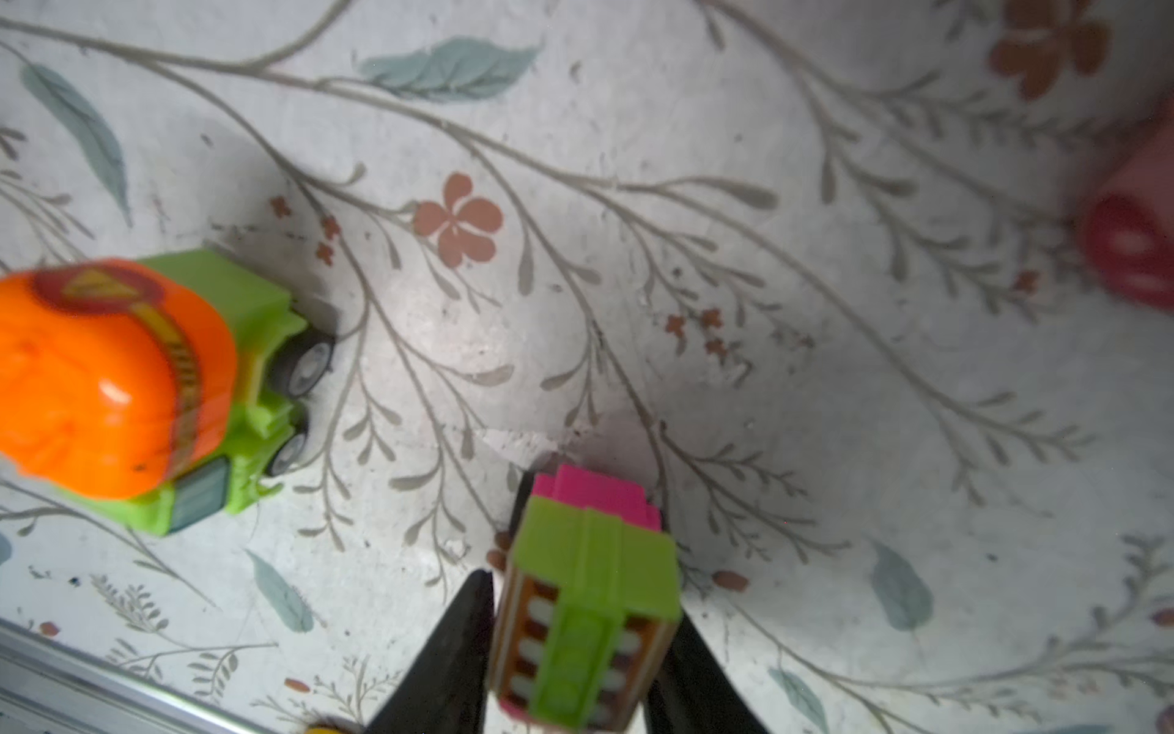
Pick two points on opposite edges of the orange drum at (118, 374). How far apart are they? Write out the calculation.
True size ≈ 3.2 cm
Edges: (118, 259), (118, 499)
Apparent size = 499 − 259 = 240 px
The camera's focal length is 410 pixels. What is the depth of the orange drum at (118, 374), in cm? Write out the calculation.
Depth = focal length × true size ÷ apparent size = 410 × 3.2 ÷ 240 = 5.5 cm
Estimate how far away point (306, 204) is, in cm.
7.6
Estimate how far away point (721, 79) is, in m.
0.061
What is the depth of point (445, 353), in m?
0.083
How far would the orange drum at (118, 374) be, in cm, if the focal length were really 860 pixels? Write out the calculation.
Depth = focal length × true size ÷ apparent size = 860 × 3.2 ÷ 240 = 11.5 cm
